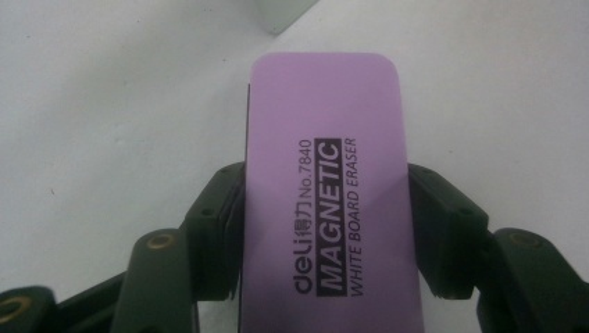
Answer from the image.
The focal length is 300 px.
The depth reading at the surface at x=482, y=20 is fifteen centimetres.
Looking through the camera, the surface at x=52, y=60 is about thirteen centimetres away.
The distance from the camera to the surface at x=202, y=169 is twelve centimetres.
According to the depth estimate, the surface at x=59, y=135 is thirteen centimetres from the camera.
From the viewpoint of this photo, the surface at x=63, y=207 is twelve centimetres away.
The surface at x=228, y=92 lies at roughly thirteen centimetres from the camera.
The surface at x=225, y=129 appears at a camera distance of thirteen centimetres.
